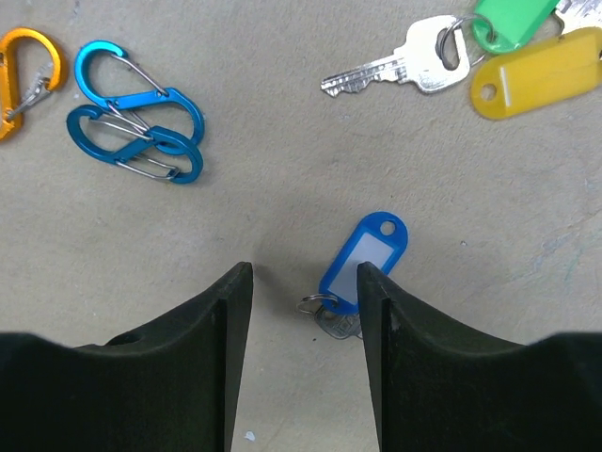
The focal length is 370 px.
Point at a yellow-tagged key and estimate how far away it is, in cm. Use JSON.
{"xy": [550, 71], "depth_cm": 12.9}
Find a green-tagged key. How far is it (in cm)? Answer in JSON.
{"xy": [517, 19], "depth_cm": 12.4}
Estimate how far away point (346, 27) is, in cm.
13.1
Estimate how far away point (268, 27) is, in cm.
13.2
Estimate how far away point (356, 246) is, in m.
0.15
